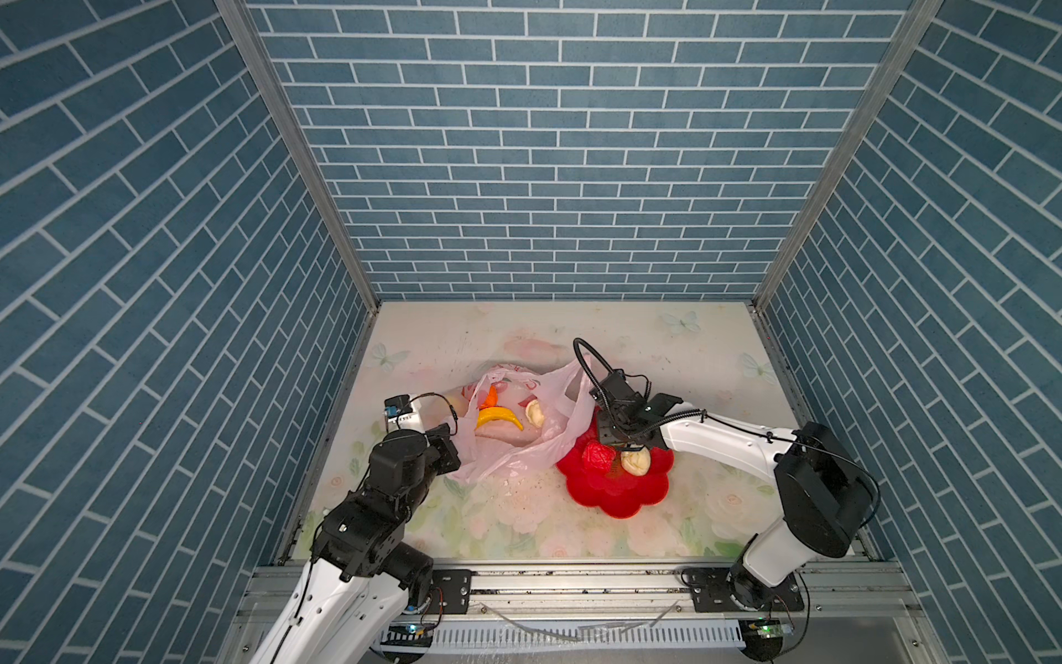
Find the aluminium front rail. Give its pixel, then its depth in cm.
(442, 592), 74.5 cm
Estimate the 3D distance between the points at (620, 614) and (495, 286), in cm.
87.4
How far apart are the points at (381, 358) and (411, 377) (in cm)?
11.2
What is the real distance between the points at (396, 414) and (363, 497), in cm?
12.5
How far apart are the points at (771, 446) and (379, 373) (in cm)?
92.6
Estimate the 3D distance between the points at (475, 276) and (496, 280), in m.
0.063
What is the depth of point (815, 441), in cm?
47.9
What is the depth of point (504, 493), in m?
0.874
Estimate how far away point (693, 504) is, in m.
0.862
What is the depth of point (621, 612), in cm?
73.8
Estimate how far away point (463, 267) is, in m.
1.174
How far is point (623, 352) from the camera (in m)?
1.118
